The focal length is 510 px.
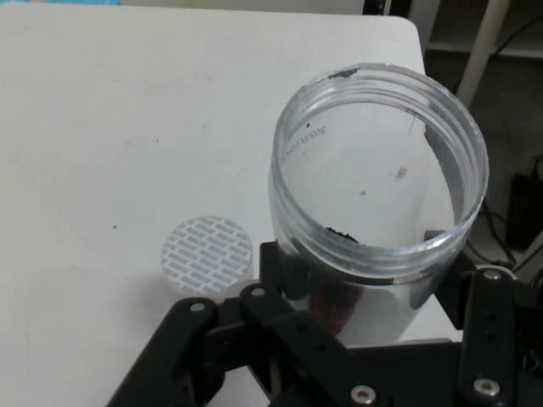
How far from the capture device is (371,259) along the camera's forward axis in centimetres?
14.3

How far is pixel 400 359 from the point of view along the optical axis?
0.113m

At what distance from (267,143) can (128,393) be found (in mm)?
481

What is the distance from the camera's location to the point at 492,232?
1.135 meters

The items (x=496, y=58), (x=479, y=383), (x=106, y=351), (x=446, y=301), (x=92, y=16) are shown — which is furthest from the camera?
(x=496, y=58)

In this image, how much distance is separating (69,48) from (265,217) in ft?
1.192

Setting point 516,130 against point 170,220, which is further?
point 516,130

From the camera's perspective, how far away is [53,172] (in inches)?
21.32

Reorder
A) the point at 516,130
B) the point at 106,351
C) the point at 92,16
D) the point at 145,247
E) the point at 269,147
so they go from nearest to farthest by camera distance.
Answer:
the point at 106,351 → the point at 145,247 → the point at 269,147 → the point at 92,16 → the point at 516,130

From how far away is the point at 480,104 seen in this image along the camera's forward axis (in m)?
1.367

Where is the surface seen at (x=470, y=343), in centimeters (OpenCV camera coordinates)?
(4.2, 3.0, 11.1)

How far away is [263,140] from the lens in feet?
1.886

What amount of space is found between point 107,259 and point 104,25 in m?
0.366

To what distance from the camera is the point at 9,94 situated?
61.1 centimetres

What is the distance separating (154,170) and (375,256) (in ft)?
1.430

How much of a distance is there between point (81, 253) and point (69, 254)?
1.1cm

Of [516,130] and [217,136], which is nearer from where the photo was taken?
[217,136]

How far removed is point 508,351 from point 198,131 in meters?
0.505

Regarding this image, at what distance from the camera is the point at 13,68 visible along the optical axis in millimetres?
639

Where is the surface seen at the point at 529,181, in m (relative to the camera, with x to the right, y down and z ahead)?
(0.600, -0.051, 1.207)

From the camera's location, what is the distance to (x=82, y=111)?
0.596 meters

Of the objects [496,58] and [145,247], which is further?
[496,58]

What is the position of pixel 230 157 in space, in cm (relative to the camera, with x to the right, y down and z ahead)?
(-4.6, -5.0, 55.9)
